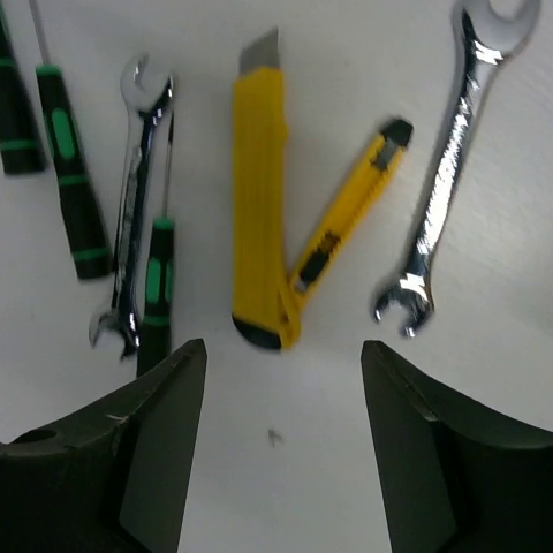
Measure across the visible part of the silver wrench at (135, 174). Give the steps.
Physical span ≈ 13.0 cm
Edges: (116, 332), (148, 75)
Span in the image = √((148 − 116)² + (332 − 75)²) = 259 px
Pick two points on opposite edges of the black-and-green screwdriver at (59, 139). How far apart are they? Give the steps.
Physical span ≈ 1.4 cm
Edges: (48, 142), (78, 135)
Span in the image = √((78 − 48)² + (142 − 135)²) = 31 px
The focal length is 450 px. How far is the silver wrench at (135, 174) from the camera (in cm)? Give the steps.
Distance = focal length × physical span ÷ span in the image = 450 × 13.0 ÷ 259 = 22.6 cm
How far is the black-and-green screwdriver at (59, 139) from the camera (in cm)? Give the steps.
Distance = focal length × physical span ÷ span in the image = 450 × 1.4 ÷ 31 = 20.3 cm
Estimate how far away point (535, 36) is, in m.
0.184
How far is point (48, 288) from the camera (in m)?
0.241
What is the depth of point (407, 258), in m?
0.215
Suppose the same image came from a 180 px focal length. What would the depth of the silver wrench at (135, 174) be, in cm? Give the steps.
Distance = focal length × physical span ÷ span in the image = 180 × 13.0 ÷ 259 = 9.0 cm
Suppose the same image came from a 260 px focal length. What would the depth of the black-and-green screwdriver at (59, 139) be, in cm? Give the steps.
Distance = focal length × physical span ÷ span in the image = 260 × 1.4 ÷ 31 = 11.7 cm
